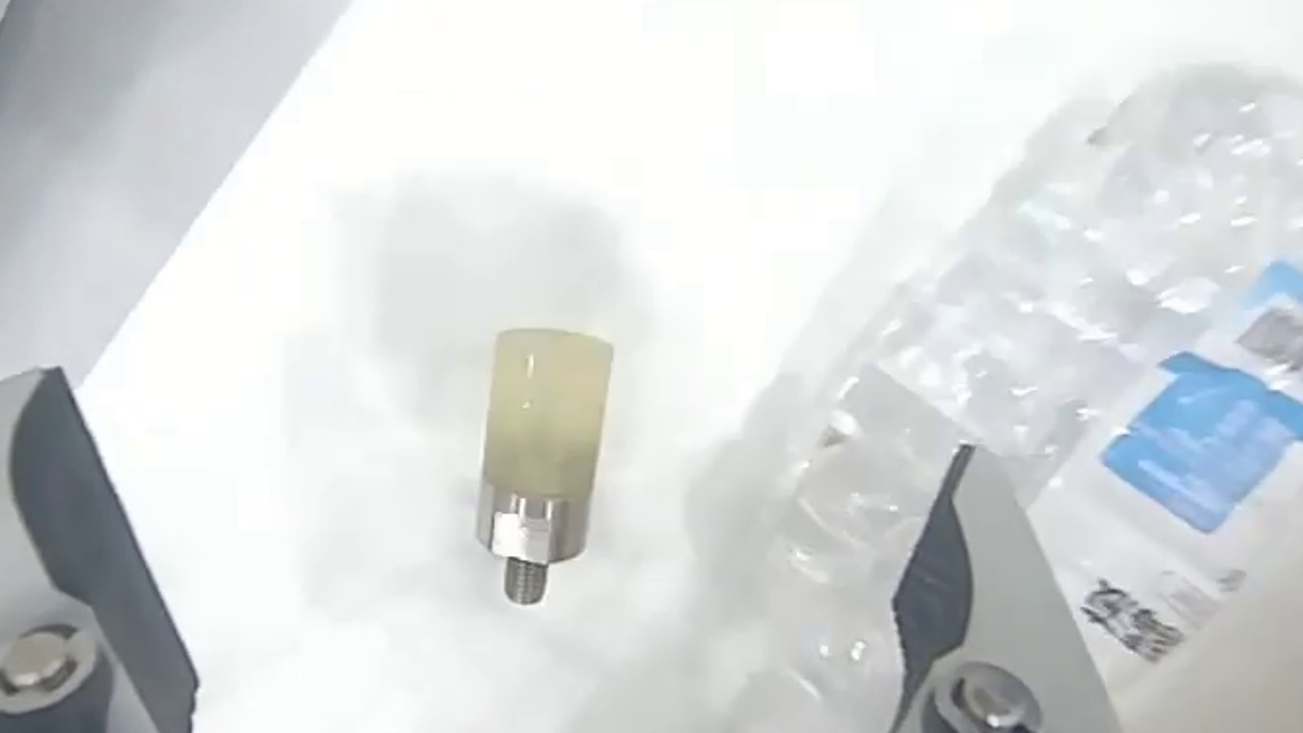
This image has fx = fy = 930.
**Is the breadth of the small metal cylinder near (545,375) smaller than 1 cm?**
no

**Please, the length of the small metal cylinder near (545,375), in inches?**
2.4 in

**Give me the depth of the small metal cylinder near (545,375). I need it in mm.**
187 mm

